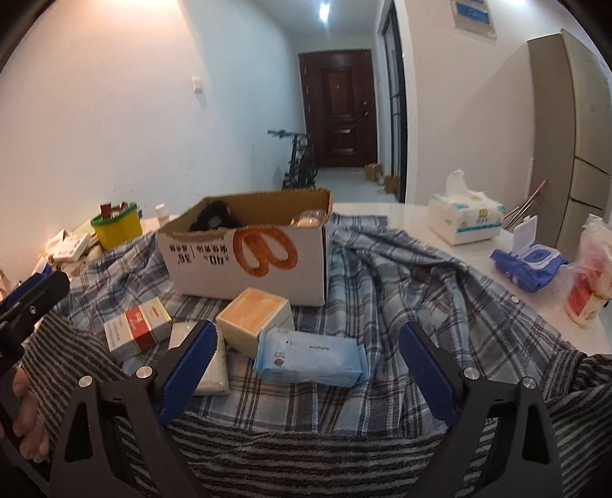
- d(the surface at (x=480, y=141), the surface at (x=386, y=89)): 77.0 in
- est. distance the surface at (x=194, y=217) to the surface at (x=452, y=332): 14.2 in
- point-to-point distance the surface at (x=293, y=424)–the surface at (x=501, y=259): 13.3 in
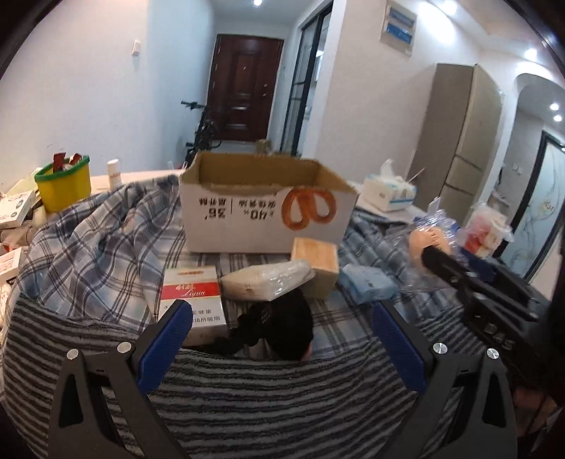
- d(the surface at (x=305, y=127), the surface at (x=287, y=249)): 94.5 in
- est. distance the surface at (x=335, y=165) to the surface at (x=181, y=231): 59.5 in
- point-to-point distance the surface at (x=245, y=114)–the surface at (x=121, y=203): 154.2 in
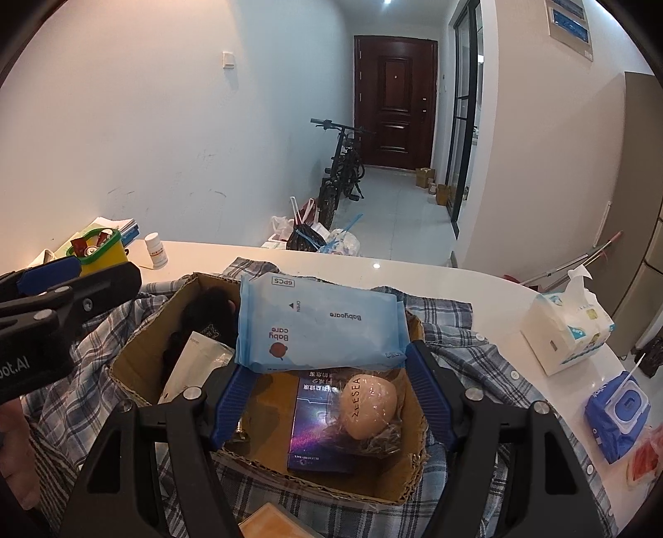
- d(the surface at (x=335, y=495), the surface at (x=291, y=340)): 3.0 in
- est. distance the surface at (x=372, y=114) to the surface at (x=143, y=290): 152.9 in
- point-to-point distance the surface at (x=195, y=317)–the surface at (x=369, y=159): 156.0 in
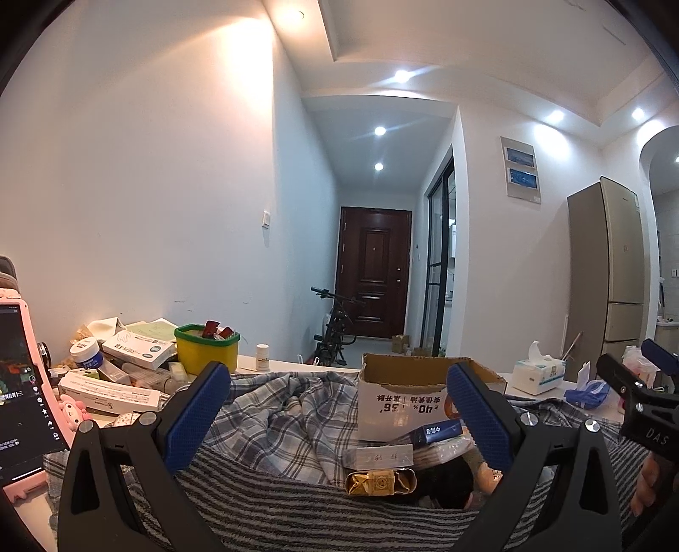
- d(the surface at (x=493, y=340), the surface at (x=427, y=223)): 83.6 in
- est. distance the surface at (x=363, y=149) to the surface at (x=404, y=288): 91.7 in
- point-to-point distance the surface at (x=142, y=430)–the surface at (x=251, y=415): 11.9 in
